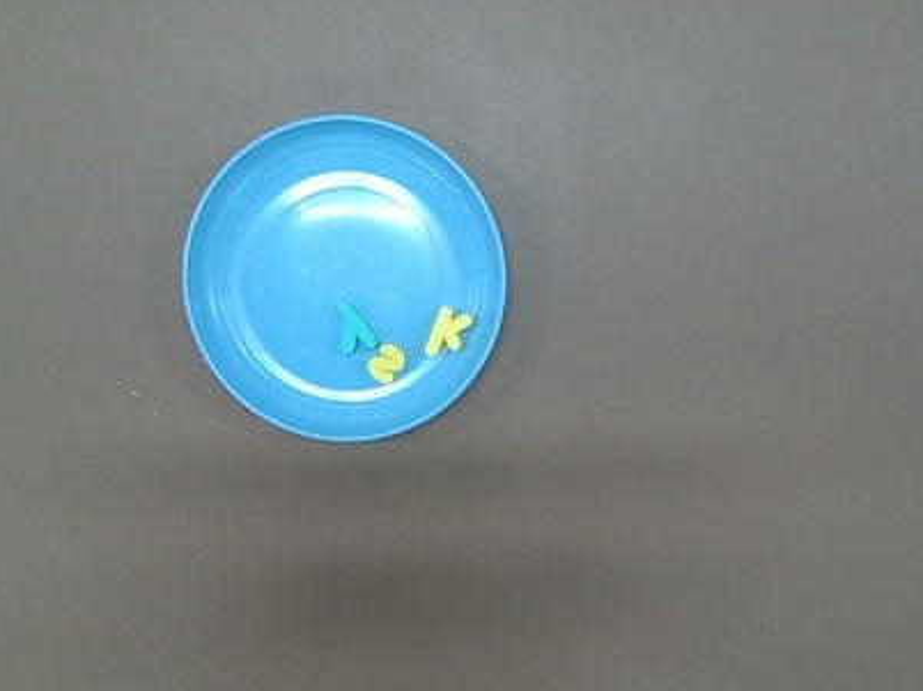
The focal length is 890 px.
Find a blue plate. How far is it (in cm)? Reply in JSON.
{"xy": [345, 260], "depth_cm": 56.1}
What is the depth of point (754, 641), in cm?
60.1
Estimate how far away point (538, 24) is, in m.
0.540
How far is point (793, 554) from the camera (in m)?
0.592
